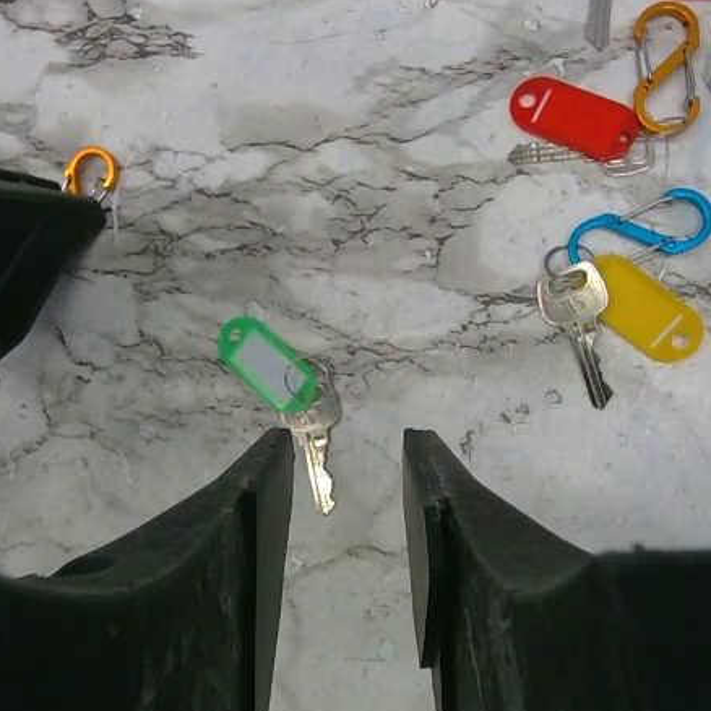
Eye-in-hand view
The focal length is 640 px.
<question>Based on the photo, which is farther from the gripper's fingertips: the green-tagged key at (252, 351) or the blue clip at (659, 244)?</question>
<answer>The blue clip</answer>
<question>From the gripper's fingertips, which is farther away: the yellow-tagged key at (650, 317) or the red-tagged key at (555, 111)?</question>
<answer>The red-tagged key</answer>
